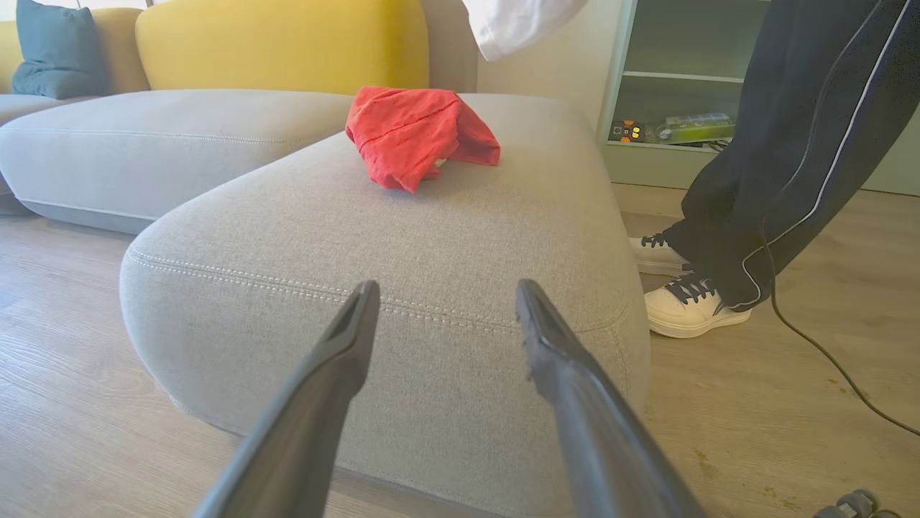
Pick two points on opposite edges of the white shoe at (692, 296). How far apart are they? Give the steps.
Actual size ≈ 12.5 cm
Opposite edges: (686, 275), (704, 332)
Size in the image = √((704 − 686)² + (332 − 275)²) = 60 px
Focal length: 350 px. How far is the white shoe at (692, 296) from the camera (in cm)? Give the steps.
Distance from the camera = focal length × actual size ÷ size in the image = 350 × 12.5 ÷ 60 = 72.9 cm
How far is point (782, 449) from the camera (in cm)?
51.7
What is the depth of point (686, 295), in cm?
72.6
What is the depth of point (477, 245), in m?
0.32
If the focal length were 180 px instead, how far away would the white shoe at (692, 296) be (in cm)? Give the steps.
Distance from the camera = focal length × actual size ÷ size in the image = 180 × 12.5 ÷ 60 = 37.5 cm
